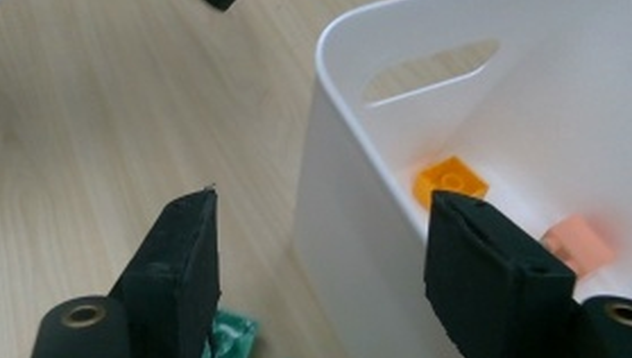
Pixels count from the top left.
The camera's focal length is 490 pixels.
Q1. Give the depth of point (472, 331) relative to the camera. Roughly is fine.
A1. The range from the camera to point (472, 331) is 8 cm.

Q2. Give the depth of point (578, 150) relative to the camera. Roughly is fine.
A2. The range from the camera to point (578, 150) is 29 cm.

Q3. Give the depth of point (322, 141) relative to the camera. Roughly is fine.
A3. The range from the camera to point (322, 141) is 19 cm.

